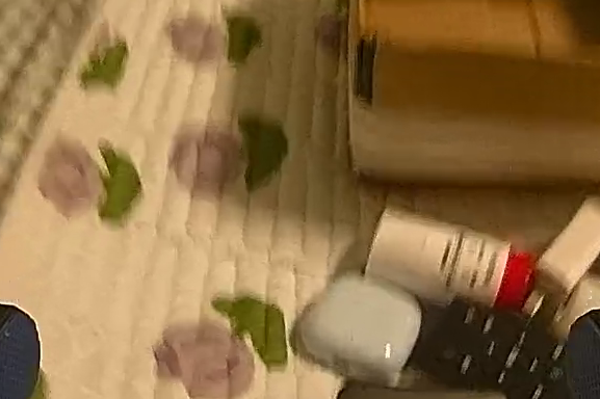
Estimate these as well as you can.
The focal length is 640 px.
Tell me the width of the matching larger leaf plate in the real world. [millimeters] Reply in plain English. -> I'd need a view that shows the matching larger leaf plate, and this one doesn't.
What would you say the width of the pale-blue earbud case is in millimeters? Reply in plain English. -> I'd put it at 51 mm.
